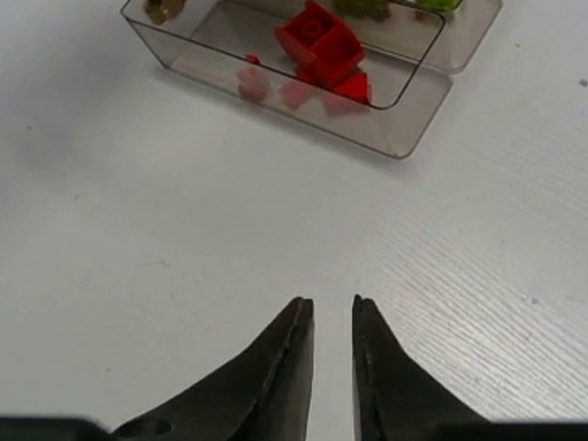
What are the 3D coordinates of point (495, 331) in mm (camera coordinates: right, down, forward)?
(117, 65, 356)

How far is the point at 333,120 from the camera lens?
434 millimetres

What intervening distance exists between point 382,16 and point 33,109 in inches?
11.98

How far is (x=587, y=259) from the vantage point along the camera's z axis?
35.8 cm

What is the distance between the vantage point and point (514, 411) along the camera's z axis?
1.096 feet

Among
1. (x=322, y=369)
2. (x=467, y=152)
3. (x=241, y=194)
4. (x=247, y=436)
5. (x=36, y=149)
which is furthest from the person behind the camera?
(x=36, y=149)

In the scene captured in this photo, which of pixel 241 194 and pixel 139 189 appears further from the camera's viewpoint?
pixel 139 189

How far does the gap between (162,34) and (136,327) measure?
0.685 feet

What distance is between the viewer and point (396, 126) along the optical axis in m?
0.40

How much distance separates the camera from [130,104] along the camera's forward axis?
0.53 m

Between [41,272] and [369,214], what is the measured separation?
244mm

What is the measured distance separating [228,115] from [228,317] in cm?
16.1

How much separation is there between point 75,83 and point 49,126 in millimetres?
45

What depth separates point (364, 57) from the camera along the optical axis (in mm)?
474

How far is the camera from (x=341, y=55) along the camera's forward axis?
1.449 ft

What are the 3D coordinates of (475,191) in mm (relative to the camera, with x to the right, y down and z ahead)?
(117, -19, 399)

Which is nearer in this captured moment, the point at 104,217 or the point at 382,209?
the point at 382,209

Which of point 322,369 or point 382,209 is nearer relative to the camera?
point 322,369

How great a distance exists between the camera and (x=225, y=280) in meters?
0.43

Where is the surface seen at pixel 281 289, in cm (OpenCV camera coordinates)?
(-0.7, 4.5, 41.1)

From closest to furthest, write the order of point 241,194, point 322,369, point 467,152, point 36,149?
point 322,369, point 467,152, point 241,194, point 36,149

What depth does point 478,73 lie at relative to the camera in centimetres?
43.8
